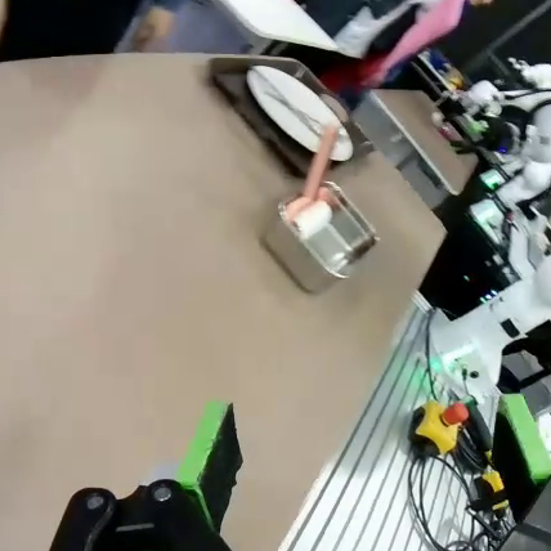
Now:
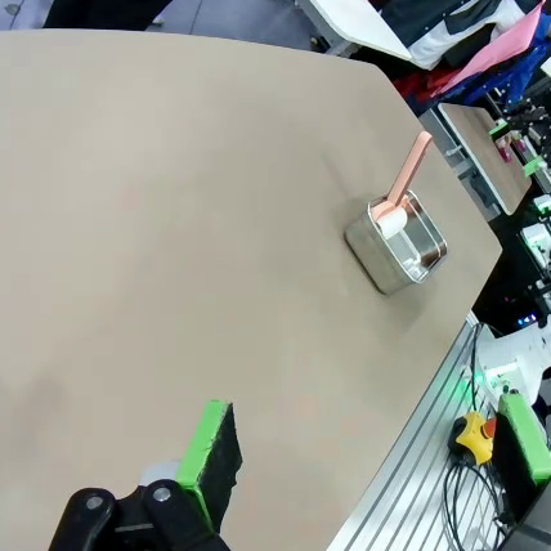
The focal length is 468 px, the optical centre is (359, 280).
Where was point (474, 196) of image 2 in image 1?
[416, 180]
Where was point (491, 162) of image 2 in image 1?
[432, 144]
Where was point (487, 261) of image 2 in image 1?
[428, 246]
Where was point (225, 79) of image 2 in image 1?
[128, 93]
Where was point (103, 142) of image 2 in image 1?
[0, 177]
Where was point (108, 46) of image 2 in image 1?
[5, 79]
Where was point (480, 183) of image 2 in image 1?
[426, 166]
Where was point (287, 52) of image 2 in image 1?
[197, 57]
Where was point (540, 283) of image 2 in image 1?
[497, 258]
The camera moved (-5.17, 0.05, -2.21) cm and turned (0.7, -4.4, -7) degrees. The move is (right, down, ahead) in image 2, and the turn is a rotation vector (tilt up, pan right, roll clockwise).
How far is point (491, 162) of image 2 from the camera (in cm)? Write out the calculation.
Match in image 1: (432, 144)
Lens distortion: too large to triangulate
Estimated depth ~ 220.0 cm
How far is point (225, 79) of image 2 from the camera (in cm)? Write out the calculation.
Match in image 1: (128, 93)
Lens distortion: too large to triangulate
Estimated depth ~ 59.4 cm
